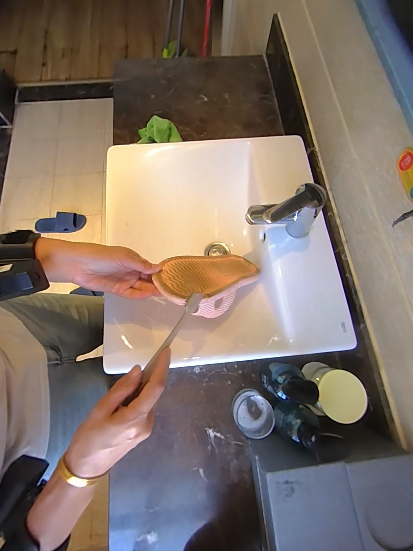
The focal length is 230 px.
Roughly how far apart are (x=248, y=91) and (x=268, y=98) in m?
0.07

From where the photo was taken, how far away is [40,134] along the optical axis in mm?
1401

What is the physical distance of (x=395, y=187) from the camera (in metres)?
0.36

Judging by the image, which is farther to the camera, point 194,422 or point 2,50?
point 2,50

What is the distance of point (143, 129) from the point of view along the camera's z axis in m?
0.64

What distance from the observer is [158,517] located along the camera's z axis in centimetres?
42.9

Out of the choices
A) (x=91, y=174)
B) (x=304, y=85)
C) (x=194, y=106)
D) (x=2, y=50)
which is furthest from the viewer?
(x=2, y=50)

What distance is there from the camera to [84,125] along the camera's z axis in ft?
4.87

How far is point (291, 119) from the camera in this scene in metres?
0.67

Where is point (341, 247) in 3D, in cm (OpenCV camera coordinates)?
(28.1, -5.8, 48.1)

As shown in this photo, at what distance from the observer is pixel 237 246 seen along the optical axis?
1.764 ft

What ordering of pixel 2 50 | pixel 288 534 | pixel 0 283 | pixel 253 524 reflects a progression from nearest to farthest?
pixel 0 283 < pixel 288 534 < pixel 253 524 < pixel 2 50

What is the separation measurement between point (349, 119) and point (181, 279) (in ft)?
1.50

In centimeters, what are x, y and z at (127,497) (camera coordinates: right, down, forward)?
(-14.8, 41.7, 43.4)

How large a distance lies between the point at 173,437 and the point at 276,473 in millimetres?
214

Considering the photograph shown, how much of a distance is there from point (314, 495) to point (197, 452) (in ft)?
0.71

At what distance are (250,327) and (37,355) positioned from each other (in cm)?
33.2

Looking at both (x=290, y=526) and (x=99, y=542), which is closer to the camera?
(x=290, y=526)

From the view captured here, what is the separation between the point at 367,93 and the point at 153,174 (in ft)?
1.39

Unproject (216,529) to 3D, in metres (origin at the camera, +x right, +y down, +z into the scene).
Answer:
(0.020, 0.482, 0.436)

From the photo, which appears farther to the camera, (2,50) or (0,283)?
(2,50)

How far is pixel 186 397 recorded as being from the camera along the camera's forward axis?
0.48 meters

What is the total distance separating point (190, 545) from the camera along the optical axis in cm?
42.5
